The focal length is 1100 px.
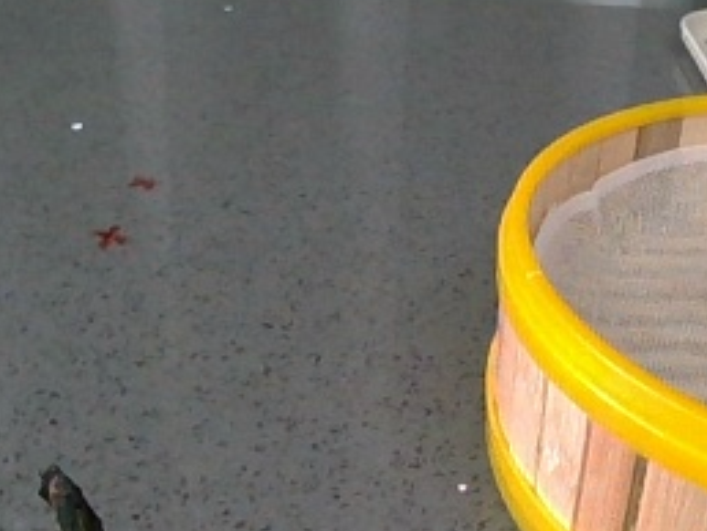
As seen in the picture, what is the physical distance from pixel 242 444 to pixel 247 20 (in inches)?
16.03

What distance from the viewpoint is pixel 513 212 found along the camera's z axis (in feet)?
0.971

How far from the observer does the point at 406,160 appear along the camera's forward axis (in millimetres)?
487

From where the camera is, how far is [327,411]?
12.80 inches

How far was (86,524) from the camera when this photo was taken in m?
0.096

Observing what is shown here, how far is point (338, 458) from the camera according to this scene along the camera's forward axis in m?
0.306

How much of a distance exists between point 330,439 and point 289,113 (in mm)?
252

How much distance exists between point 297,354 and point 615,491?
0.464 ft

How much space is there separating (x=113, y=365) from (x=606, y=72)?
0.352 metres

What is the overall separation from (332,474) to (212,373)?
62mm

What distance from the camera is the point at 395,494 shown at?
29.2 cm

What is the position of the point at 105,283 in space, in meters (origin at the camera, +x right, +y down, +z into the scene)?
(-0.086, 0.007, 0.393)

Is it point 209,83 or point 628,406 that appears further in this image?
point 209,83

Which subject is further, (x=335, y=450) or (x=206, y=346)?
(x=206, y=346)

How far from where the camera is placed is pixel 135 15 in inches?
26.62

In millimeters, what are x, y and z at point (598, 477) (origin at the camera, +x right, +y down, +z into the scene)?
(54, 47, 237)

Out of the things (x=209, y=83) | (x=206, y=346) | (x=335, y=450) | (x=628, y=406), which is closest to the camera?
(x=628, y=406)

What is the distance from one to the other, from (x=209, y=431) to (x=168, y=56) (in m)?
0.338

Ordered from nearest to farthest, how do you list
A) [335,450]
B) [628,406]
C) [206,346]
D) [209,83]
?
1. [628,406]
2. [335,450]
3. [206,346]
4. [209,83]

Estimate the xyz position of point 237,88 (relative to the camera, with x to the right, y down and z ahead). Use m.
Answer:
(-0.057, -0.088, 0.564)

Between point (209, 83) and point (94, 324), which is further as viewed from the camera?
point (209, 83)

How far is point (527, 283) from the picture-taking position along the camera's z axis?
0.261m

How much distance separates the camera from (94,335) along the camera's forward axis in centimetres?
36.3
